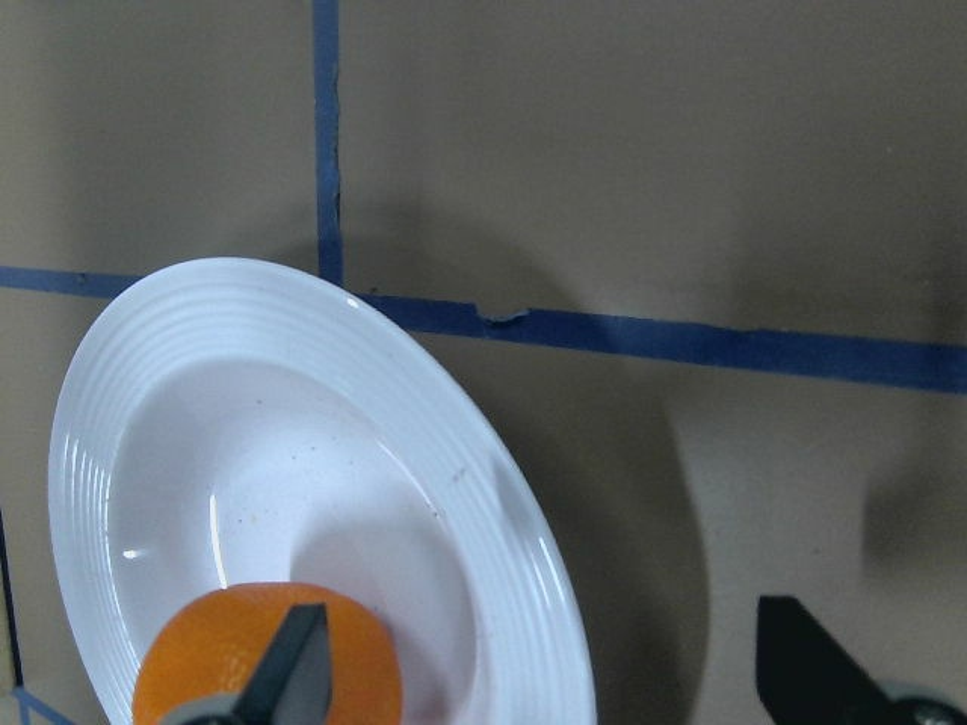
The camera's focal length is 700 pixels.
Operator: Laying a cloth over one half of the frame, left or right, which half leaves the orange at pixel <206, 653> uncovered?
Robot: right
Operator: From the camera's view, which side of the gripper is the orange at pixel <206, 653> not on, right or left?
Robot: right
